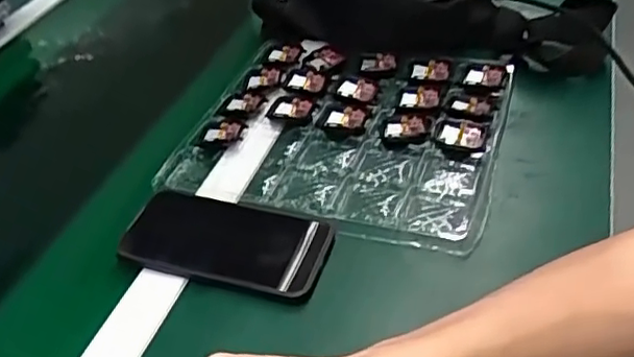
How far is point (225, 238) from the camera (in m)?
0.503
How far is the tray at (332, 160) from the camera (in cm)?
61.4
